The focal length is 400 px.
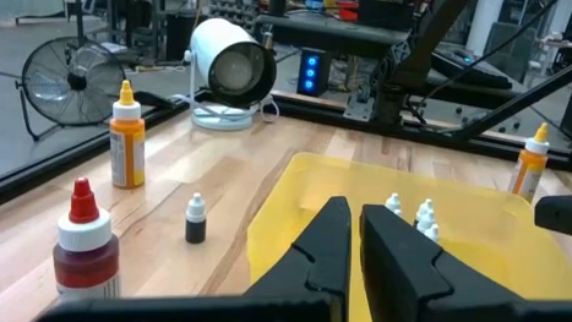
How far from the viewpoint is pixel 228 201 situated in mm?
489

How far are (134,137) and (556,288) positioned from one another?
17.64 inches

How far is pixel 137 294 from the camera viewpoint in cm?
34.9

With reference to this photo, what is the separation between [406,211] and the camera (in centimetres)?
45.6

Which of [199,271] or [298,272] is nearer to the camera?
[298,272]

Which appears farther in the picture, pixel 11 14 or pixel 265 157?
pixel 11 14

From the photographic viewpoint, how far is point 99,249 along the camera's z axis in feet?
0.84

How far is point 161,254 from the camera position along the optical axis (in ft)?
1.31

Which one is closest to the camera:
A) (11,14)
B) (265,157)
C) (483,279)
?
(483,279)

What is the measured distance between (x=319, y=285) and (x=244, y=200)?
43.6cm

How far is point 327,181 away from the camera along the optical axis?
46.6 cm

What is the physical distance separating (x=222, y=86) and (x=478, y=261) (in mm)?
473

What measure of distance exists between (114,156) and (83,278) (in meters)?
0.24

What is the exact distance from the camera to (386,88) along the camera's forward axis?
734mm

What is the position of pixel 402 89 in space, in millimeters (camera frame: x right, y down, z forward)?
(221, -134, 730)

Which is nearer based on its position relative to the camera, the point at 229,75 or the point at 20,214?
the point at 20,214

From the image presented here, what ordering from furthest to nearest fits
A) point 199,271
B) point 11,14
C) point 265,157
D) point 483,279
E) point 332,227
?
point 11,14
point 265,157
point 199,271
point 332,227
point 483,279

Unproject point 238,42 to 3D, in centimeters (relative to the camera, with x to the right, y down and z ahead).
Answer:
(-7.4, -18.9, 63.2)

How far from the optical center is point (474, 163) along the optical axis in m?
0.66

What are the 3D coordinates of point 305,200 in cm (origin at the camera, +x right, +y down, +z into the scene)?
(2.5, 4.7, 48.2)

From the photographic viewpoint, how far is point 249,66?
2.223 ft

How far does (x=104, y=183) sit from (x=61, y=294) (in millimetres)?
247

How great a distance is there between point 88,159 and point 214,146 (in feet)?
0.55
